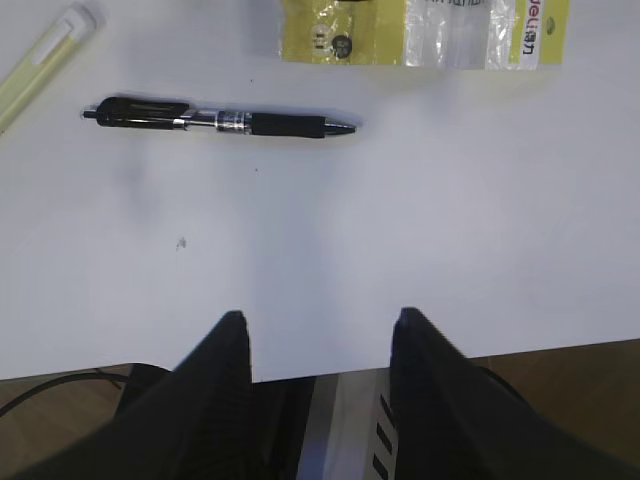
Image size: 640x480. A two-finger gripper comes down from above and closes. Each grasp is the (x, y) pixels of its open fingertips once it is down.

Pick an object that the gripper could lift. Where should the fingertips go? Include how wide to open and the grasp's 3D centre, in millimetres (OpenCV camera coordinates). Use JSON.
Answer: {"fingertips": [[217, 87], [217, 153]], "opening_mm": 35, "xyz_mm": [-56, -53, 262]}

